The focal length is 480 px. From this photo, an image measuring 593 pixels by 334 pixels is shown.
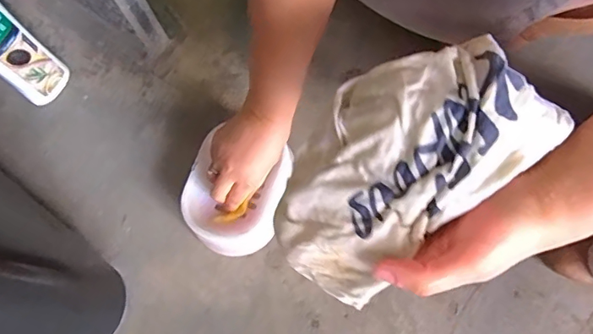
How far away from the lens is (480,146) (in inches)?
10.35

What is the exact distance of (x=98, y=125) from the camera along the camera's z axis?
695 millimetres

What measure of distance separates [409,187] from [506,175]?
0.185 feet

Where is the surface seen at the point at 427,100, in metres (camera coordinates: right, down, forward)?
(0.075, -0.038, 0.273)

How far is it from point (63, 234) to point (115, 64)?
254 mm

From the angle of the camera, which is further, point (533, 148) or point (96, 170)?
point (96, 170)

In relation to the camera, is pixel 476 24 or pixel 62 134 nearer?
pixel 476 24

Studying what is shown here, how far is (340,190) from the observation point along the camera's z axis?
28.7 cm

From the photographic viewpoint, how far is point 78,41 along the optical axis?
2.459 ft

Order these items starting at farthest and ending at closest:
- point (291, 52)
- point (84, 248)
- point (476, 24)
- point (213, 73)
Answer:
point (213, 73) > point (84, 248) > point (476, 24) > point (291, 52)

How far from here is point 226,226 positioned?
0.59m

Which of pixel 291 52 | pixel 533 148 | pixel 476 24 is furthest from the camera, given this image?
pixel 476 24

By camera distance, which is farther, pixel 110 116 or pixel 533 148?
pixel 110 116

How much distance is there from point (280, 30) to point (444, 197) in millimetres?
231

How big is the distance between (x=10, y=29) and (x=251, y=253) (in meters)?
0.40

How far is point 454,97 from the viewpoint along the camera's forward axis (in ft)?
0.89

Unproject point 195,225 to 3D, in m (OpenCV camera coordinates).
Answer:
(-0.120, 0.070, 0.588)

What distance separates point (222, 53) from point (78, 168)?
0.835 feet

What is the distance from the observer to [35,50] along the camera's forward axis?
648 millimetres

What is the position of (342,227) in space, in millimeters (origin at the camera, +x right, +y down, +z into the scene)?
(28, 36, 288)

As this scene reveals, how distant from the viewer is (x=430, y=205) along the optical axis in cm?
27.3

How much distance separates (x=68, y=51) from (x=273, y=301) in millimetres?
476

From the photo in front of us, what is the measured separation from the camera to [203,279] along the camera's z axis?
61.4 centimetres
